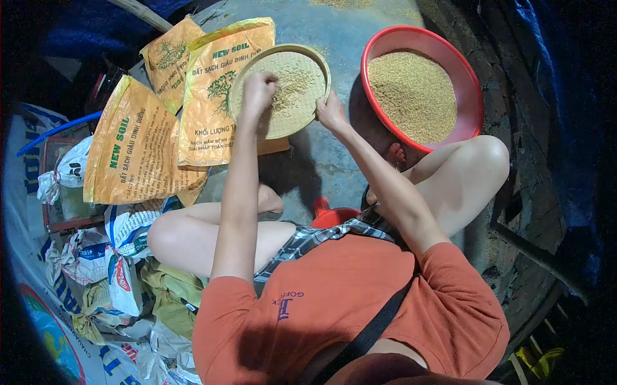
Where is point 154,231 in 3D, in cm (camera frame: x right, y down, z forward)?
(-27.3, 7.2, 27.2)

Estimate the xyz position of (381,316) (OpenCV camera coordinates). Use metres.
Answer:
(0.085, 0.140, 0.178)

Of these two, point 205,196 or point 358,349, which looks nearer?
point 358,349

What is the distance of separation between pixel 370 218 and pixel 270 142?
409 millimetres

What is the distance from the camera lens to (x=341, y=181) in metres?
0.65

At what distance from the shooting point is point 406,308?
171 millimetres

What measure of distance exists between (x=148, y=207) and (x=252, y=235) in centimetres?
53.4

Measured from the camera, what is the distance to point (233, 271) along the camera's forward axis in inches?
9.66

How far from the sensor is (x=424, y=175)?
13.70 inches

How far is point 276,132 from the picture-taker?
44.9cm

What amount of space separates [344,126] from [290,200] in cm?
37.9

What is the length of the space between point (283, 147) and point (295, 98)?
23.0cm

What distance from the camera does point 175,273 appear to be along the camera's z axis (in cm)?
66.9

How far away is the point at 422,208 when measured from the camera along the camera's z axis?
28.3 cm

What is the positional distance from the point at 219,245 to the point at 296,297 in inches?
6.08

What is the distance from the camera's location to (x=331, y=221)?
0.52 metres

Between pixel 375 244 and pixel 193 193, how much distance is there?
660mm

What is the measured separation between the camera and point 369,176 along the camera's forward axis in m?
0.35

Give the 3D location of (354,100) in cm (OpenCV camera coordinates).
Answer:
(16.7, -31.9, 62.7)
